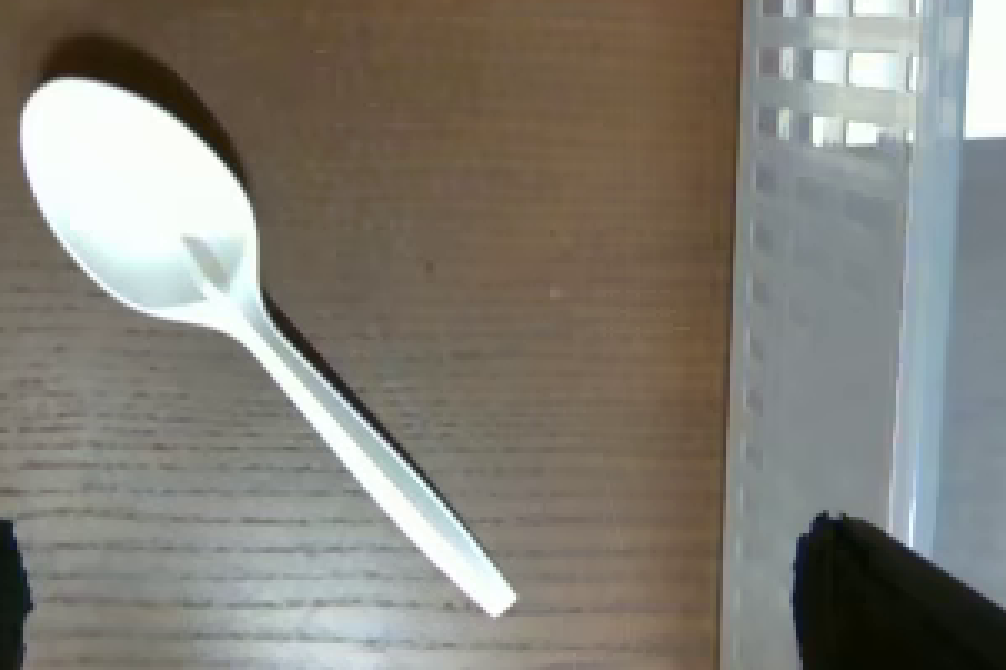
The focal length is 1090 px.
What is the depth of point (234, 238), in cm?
24.1
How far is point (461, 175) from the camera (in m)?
0.257
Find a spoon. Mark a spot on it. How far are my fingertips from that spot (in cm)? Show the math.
Where the fingertips would meet: pixel (387, 576), depth ≈ 9.5 cm
Spoon: pixel (141, 195), depth ≈ 23.5 cm
Ahead = object depth − fingertip depth = 23.5 − 9.5 = 14.0 cm
Right of the fingertips ≈ -5.5 cm
Down from the fingertips ≈ -3.3 cm
Straight-line distance = √(ahead² + right² + down²) = √(14.0² + (-5.5)² + (-3.3)²) = 15.4 cm
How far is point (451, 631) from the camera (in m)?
0.274
